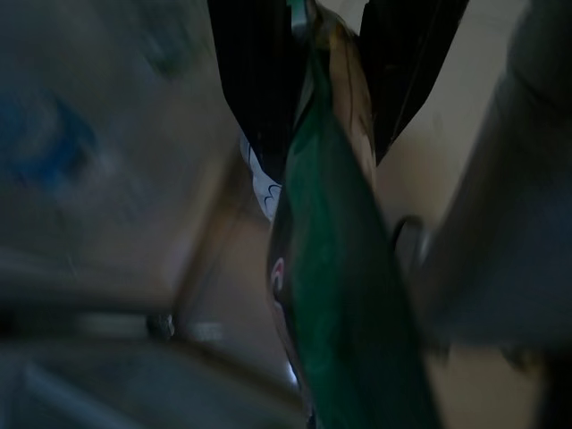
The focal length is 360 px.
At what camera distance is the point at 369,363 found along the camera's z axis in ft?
0.19

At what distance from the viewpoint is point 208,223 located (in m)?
0.62

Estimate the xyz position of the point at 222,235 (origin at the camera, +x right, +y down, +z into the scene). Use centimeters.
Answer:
(-12.0, 2.4, 66.1)

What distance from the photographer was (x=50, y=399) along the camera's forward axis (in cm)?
28.4

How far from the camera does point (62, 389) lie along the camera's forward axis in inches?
11.66

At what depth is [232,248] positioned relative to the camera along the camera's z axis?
65.9 centimetres

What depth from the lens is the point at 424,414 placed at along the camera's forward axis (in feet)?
0.17

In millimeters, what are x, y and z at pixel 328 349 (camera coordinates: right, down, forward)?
(7, 22, 61)

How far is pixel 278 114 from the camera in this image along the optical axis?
0.07 meters

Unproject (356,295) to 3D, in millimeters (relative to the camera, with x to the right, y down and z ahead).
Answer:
(12, 13, 61)

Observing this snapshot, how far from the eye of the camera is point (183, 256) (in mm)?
589

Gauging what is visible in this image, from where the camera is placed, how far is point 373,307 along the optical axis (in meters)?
0.06
